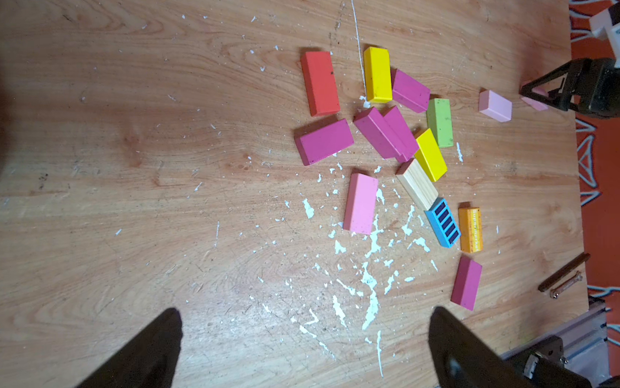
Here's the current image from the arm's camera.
Where along the depth axis is the surface at (158, 230), counting from the camera? Round it. Say it as you would aloud.
Twenty-one centimetres.
Where along the depth axis is the surface at (375, 271), counting from the camera? Round it. Say it as you would aloud.
Thirty centimetres.
Where along the depth axis is the surface at (435, 207), counting from the camera? Round it. Say it as you would aloud.
Thirty-two centimetres.
Where along the depth axis is the surface at (128, 287), counting from the camera? Round it. Say it as you would aloud.
Twenty centimetres.
Where along the depth axis is the surface at (288, 290), counting from the camera? Round it. Say it as you would aloud.
Twenty-five centimetres.
Where along the depth axis is the surface at (141, 333), counting from the camera? Round it. Say it as you would aloud.
Eight centimetres.
For this image, determine the depth of the surface at (435, 224). Round it. Say it as you would aloud.
Thirty-three centimetres.
How far do you reckon the surface at (158, 230) is from the surface at (435, 207)? Round it. Say it as you would aloud.
Thirty-one centimetres.
